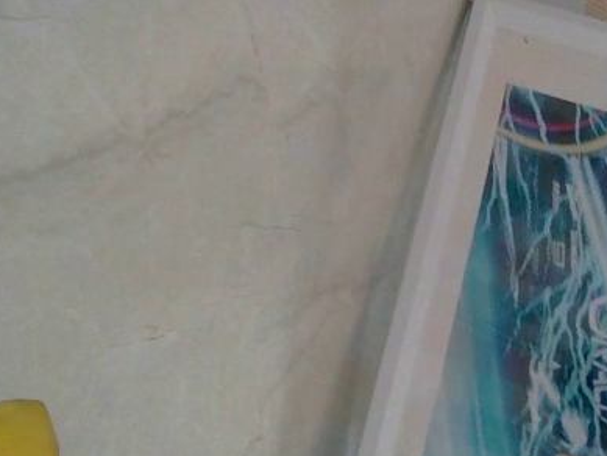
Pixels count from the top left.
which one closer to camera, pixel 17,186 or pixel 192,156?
Going with pixel 17,186.
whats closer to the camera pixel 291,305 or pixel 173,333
That's pixel 173,333.
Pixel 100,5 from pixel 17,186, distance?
Estimated: 5.3 cm.
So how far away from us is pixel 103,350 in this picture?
20.2 cm.
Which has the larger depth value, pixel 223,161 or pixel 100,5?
Pixel 223,161 is more distant.
